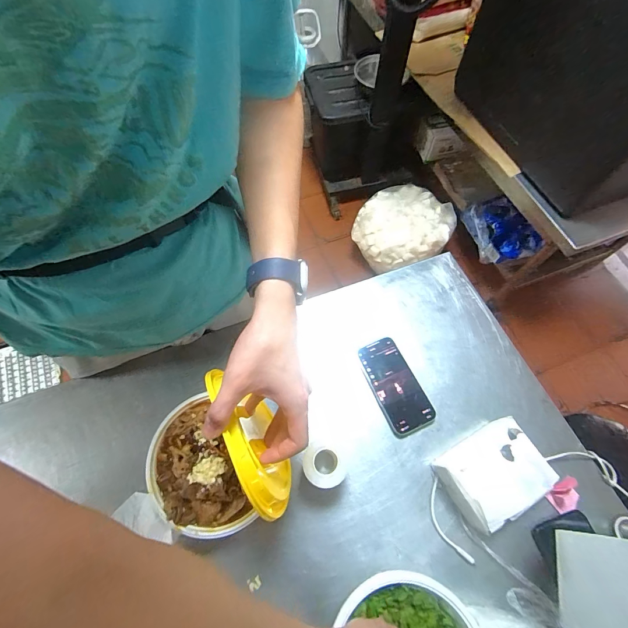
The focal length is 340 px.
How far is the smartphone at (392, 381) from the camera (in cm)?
51.8
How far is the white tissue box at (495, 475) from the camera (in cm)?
44.4
